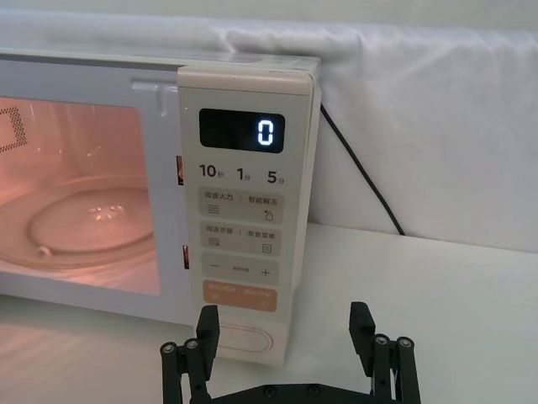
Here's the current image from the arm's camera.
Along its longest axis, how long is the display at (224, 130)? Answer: 5.4 cm
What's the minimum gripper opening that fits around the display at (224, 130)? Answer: 2.4 cm
